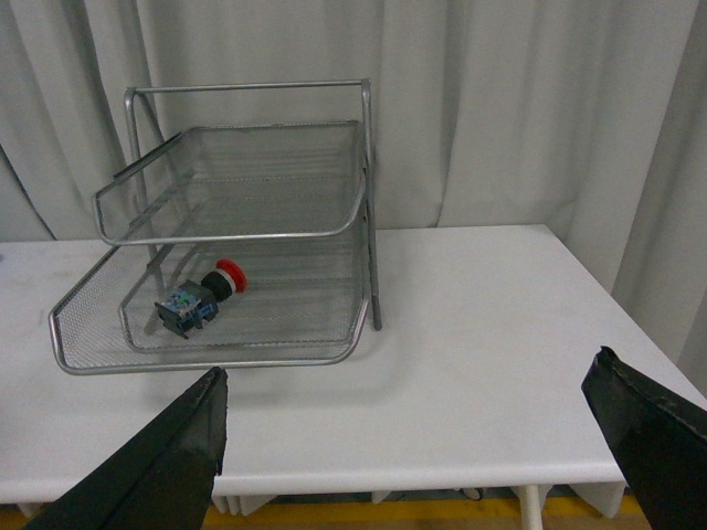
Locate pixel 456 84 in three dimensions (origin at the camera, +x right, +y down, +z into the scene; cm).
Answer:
(14.8, -26.9, 63.4)

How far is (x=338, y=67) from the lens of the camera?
613 millimetres

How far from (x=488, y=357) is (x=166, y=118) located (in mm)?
552

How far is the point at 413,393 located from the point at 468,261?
0.933 feet

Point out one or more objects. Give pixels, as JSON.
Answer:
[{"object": "rack", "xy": [221, 362]}]

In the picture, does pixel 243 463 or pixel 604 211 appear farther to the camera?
pixel 604 211

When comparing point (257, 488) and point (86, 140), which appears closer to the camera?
point (257, 488)

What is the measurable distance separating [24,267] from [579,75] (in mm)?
895

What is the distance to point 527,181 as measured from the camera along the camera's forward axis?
2.312ft

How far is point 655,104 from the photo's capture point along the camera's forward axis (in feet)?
1.95

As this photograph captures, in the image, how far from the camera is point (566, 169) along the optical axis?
706mm

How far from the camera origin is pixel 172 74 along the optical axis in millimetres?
608

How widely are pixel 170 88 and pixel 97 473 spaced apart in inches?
22.83

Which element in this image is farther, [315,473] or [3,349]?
[3,349]

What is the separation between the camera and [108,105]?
0.65 metres

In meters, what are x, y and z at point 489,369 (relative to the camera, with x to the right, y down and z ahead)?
(0.145, 0.106, 0.469)

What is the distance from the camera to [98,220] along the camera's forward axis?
40.9cm

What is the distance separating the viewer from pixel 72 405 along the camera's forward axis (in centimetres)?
44.5
